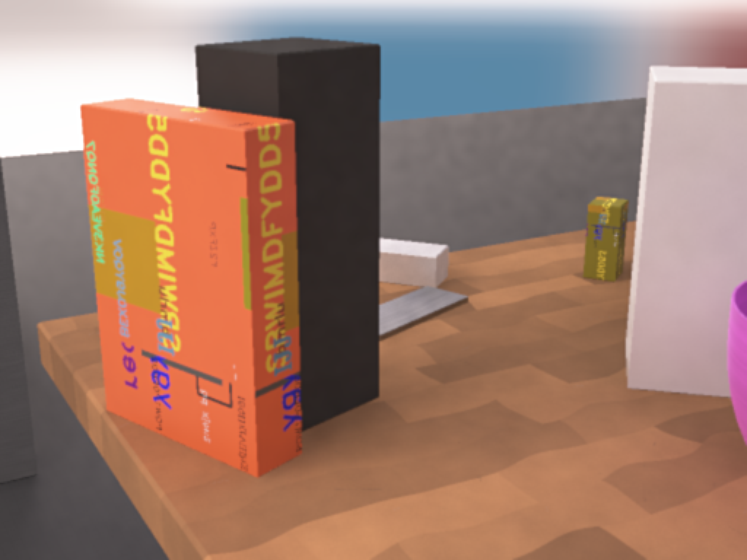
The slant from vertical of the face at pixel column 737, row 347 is 3 deg.
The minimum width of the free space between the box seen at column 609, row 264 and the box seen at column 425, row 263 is 3.8 inches.
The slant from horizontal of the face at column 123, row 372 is 90 deg.
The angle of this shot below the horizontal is 18 deg.
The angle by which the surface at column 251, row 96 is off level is 90 deg.
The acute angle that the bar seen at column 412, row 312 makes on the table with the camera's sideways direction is 50 deg.
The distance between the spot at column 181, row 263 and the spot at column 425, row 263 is 10.8 inches.
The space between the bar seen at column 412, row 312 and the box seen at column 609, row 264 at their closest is 4.0 inches.
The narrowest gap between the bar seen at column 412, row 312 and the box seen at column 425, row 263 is 0.3 inches.
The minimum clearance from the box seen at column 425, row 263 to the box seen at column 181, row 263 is 8.5 inches.
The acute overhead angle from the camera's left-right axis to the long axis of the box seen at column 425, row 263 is 21 deg.
